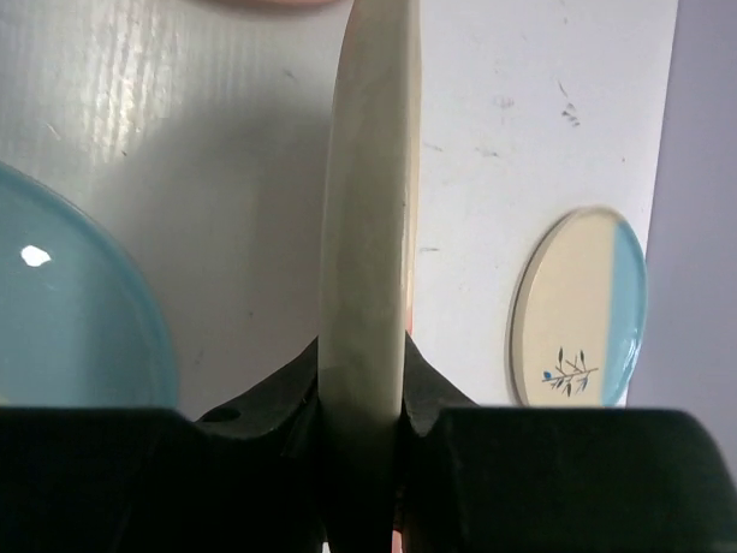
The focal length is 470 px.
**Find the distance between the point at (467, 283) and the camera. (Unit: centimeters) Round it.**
33 cm

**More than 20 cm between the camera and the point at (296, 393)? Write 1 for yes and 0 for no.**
0

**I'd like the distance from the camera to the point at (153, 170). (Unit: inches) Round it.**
8 in

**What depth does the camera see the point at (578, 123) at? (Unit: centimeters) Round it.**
39 cm

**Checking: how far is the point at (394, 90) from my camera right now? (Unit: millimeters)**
77 mm

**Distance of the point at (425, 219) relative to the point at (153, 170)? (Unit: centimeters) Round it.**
16 cm

